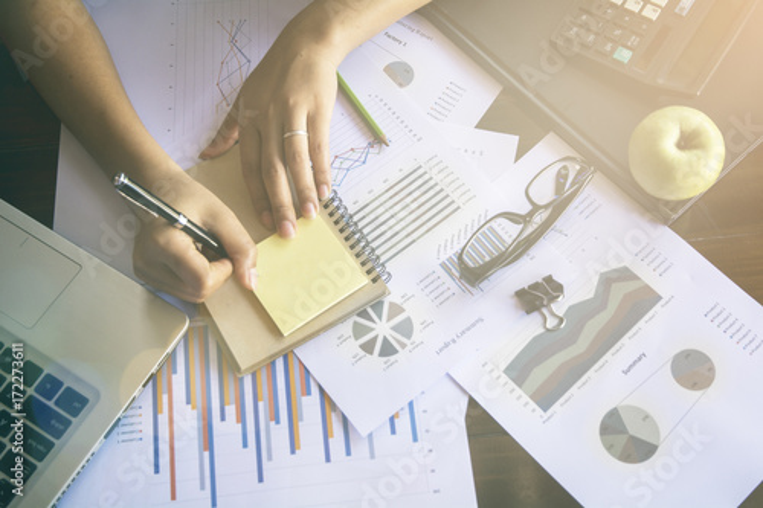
[request] Quick question, how long is the eyeglasses?
(A) 0.07 meters (B) 0.03 meters (C) 0.14 meters
[reply] C
[request] Looking at the spiral notepad located at (318, 305), how wide is it?
(A) 0.22 meters (B) 0.13 meters
[reply] B
[request] What depth would a depth sensor at the camera report for the spiral notepad located at (318, 305)?
(A) 0.54 meters (B) 0.97 meters (C) 0.30 meters (D) 0.17 meters
[reply] A
[request] From this photo, how wide is the notepad cover located at (243, 305)?
(A) 0.26 meters (B) 0.54 meters (C) 0.12 meters
[reply] C
[request] how wide is the yellow sticky note, more than 0.2 meters?
(A) Yes (B) No
[reply] B
[request] To grasp the pen located at (167, 214), what opening width is needed? Roughly is fine.
[reply] 0.01 meters
